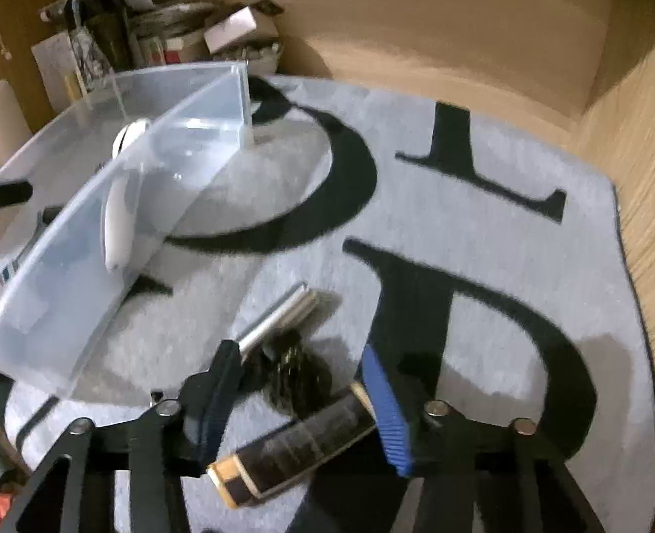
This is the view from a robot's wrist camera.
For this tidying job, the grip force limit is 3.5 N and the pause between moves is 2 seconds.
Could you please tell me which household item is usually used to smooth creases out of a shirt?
A clothes iron

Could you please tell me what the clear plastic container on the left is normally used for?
It is normally used for storing or organising small items.

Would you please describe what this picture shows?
A black gripper reaches toward a small dark tube-shaped item with orange ends and a silver tube on a grey cloth with large black lettering, beside a clear plastic container with a white object in it.

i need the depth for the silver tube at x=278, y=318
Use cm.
Roughly 14.5 centimeters.

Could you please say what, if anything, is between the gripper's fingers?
A small dark item with orange ends lies between the gripper's fingers, though it is not clear whether it is firmly held.

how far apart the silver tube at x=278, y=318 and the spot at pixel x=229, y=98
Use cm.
Roughly 17.1 centimeters.

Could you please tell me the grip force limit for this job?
The grip force limit is 3.5 N.

